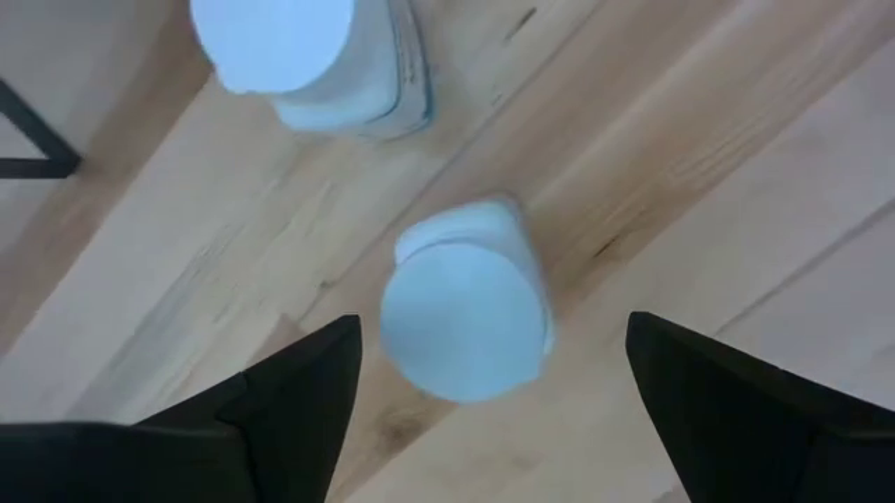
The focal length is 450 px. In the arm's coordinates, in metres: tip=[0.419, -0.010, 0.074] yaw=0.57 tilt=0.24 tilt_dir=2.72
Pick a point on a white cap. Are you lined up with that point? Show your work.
White cap: at (271, 41)
Spot straight below the gripper: (493, 335)
Offset right in the picture: about -0.049 m
Offset up in the picture: about 0.067 m
Picture right, in the arm's axes = (cos(yaw), sin(yaw)) = (cos(0.57), sin(0.57)) = (0.842, 0.540)
Picture up, in the arm's axes = (-sin(yaw), cos(yaw)) = (-0.540, 0.842)
Move = offset right * picture right + offset up * picture up = -0.049 * (0.842, 0.540) + 0.067 * (-0.540, 0.842) = (-0.077, 0.030) m
Goal = tip + move = (0.419, -0.010) + (-0.077, 0.030) = (0.342, 0.020) m
Distance to move = sqrt((-0.077)^2 + 0.030^2) = 0.083 m
Lined up (within 0.02 m)? 0.083 >= 0.02, so no
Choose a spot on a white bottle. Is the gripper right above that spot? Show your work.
White bottle: at (325, 55)
Spot straight below the gripper: (493, 335)
Offset right in the picture: about -0.037 m
Offset up in the picture: about 0.064 m
Picture right, in the arm's axes = (cos(yaw), sin(yaw)) = (cos(0.57), sin(0.57)) = (0.842, 0.540)
Picture up, in the arm's axes = (-sin(yaw), cos(yaw)) = (-0.540, 0.842)
Move = offset right * picture right + offset up * picture up = -0.037 * (0.842, 0.540) + 0.064 * (-0.540, 0.842) = (-0.066, 0.034) m
Goal = tip + move = (0.419, -0.010) + (-0.066, 0.034) = (0.353, 0.024) m
Distance to move = sqrt((-0.066)^2 + 0.034^2) = 0.074 m
Lined up (within 0.02 m)? 0.074 >= 0.02, so no
